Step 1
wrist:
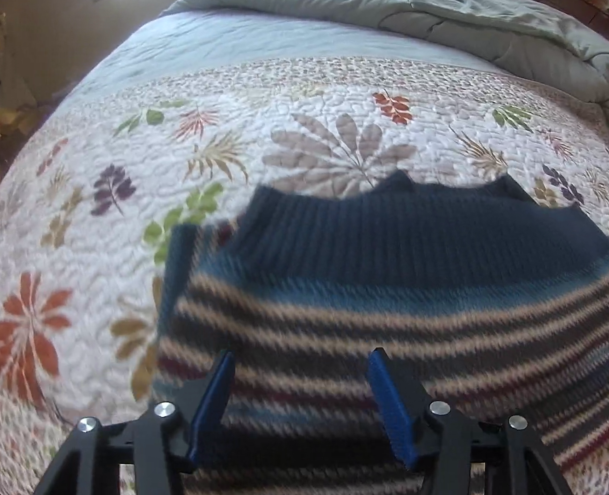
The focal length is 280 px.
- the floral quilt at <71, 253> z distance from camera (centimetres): 23.4
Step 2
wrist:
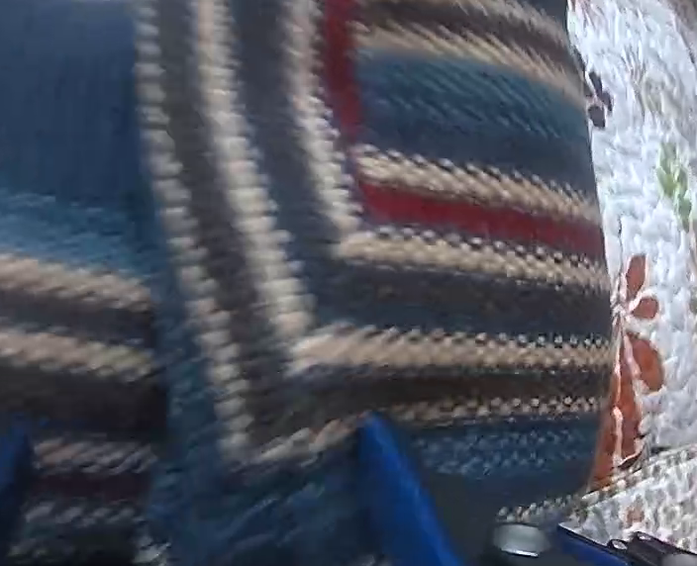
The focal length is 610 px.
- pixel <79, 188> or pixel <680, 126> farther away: pixel <680, 126>
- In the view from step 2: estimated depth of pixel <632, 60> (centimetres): 50.0
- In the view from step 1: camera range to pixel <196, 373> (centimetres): 14.6
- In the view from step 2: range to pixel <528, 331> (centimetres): 15.7
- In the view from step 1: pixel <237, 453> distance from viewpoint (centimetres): 12.9
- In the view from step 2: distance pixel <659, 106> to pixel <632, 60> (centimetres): 4.9
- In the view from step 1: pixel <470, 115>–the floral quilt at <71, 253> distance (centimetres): 57.3
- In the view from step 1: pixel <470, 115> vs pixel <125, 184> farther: pixel <470, 115>
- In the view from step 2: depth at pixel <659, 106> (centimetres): 50.6
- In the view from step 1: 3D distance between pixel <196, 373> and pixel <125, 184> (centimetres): 26.2
